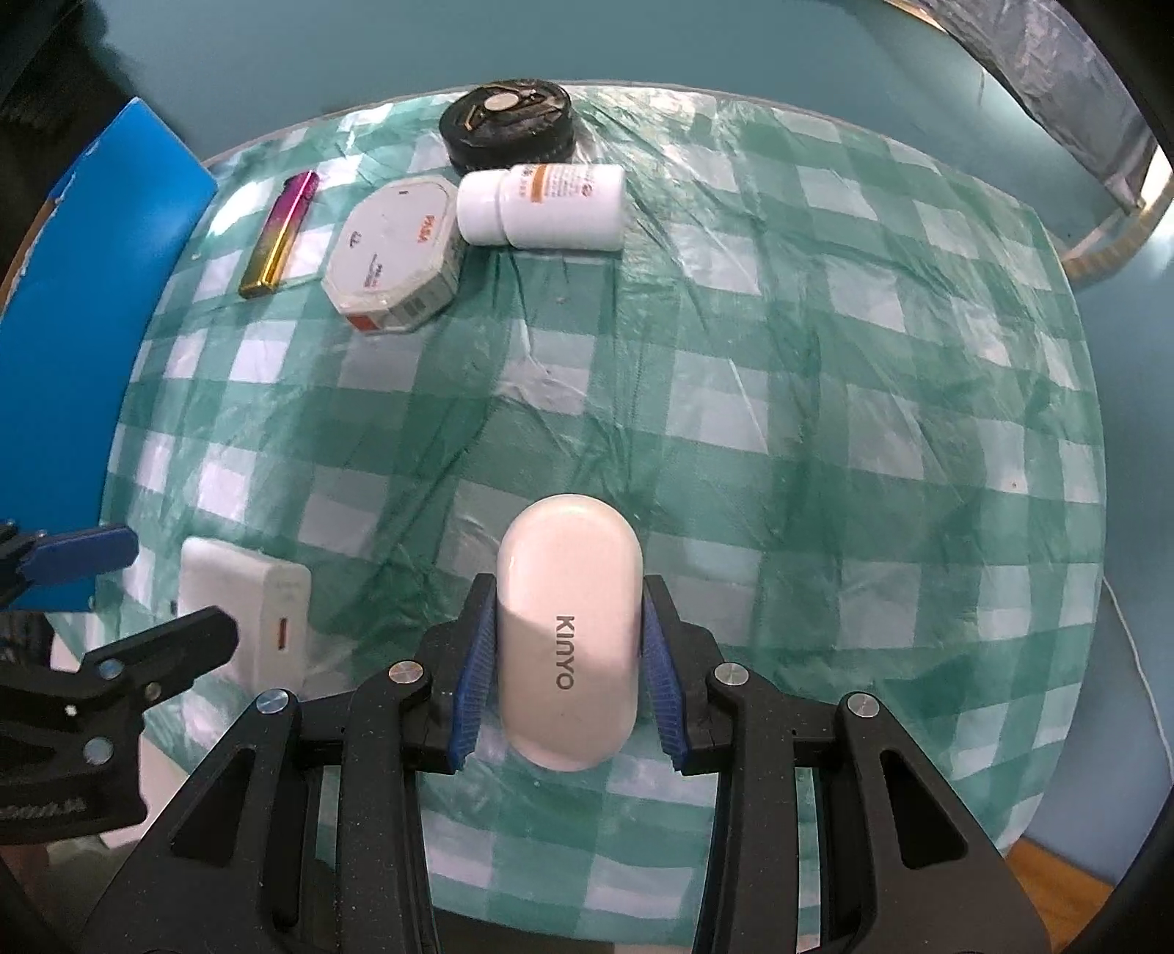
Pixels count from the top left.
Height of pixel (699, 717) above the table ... 5.8 centimetres
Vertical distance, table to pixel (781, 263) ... 0.0 centimetres
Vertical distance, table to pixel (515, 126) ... 2.4 centimetres
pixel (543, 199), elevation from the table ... 2.8 centimetres
